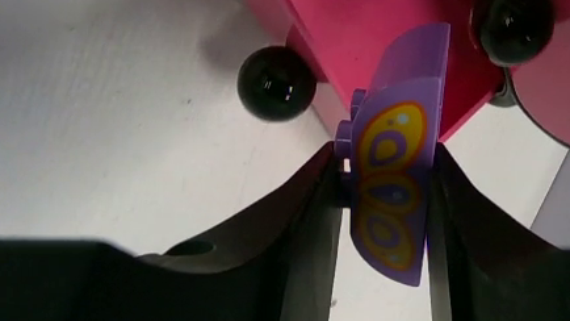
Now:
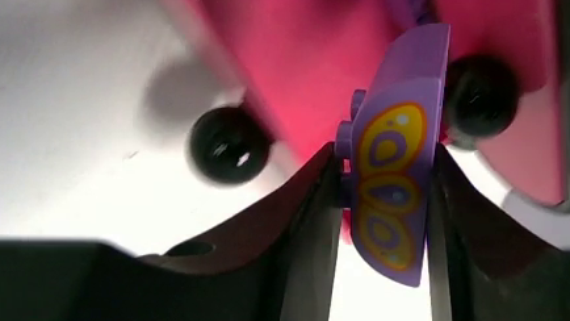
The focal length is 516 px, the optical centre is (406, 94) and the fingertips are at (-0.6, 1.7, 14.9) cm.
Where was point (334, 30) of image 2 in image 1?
out of view
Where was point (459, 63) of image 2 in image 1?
out of view
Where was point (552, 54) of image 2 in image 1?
out of view
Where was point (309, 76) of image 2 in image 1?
[351, 29]
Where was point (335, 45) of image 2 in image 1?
out of view
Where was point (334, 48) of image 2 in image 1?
[373, 1]
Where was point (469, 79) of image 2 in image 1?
[501, 4]
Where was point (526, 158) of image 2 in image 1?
[566, 95]
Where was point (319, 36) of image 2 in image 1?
out of view
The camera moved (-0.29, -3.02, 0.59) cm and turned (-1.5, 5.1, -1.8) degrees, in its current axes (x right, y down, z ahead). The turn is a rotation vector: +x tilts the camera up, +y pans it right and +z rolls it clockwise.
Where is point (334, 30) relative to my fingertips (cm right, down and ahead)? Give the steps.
In image 1: out of view, so can't triangulate
Depth by eye ≈ 23.0 cm
Right of the camera = (x - centre x) * depth / focal length = (334 - 406) * 23.0 / 516 = -3.2 cm
Down from the camera = (y - centre y) * depth / focal length = (30 - 94) * 23.0 / 516 = -2.9 cm
Offset = (right, down, depth) - fingertips = (-3.2, -2.9, 23.0) - (-0.6, 1.7, 14.9) = (-2.6, -4.6, 8.1) cm
Would the fingertips close on that exact spot? no
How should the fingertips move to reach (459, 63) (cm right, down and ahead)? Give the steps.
In image 1: out of view, so can't triangulate
Depth by eye ≈ 18.0 cm
Right of the camera = (x - centre x) * depth / focal length = (459 - 406) * 18.0 / 516 = 1.8 cm
Down from the camera = (y - centre y) * depth / focal length = (63 - 94) * 18.0 / 516 = -1.1 cm
Offset = (right, down, depth) - fingertips = (1.8, -1.1, 18.0) - (-0.6, 1.7, 14.9) = (2.4, -2.8, 3.1) cm
Would the fingertips close on that exact spot? no
